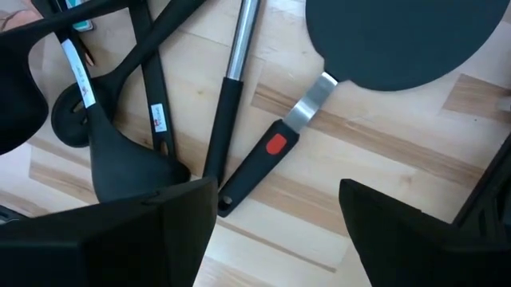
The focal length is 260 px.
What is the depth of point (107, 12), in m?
0.237
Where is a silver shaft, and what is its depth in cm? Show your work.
Position in the image: (311, 102)
Opposite edges: (290, 127), (332, 77)
Size in the image = √((332 − 290)² + (127 − 77)²) = 65 px
Real size ≈ 5.8 cm
Distance from the camera = focal length × real size ÷ size in the image = 260 × 5.8 ÷ 65 = 23.2 cm
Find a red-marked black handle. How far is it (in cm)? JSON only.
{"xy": [279, 139], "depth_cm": 22.4}
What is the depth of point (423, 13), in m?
0.199
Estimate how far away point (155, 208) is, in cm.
6.2
